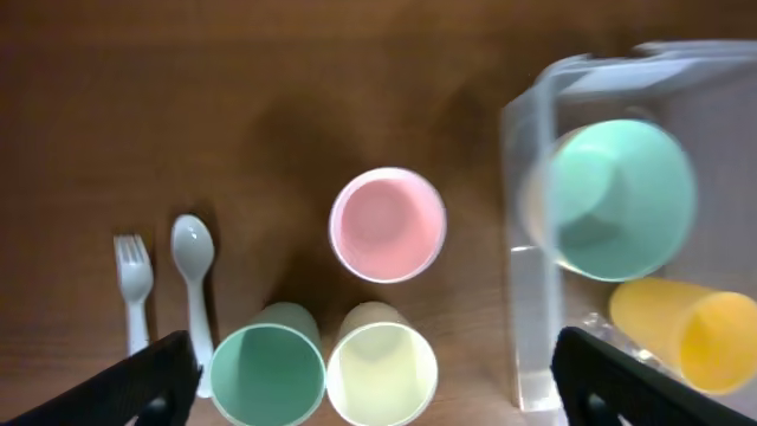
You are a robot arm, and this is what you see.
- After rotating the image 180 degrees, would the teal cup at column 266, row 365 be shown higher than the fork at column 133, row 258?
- Yes.
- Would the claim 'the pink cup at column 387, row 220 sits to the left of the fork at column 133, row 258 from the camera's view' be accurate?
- No.
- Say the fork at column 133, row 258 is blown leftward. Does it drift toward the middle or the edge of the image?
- The edge.
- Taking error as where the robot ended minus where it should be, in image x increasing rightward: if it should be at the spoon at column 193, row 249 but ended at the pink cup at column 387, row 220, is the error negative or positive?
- Positive.
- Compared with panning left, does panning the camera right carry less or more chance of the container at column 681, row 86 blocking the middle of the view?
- More.
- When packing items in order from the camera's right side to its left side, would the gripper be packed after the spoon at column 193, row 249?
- No.
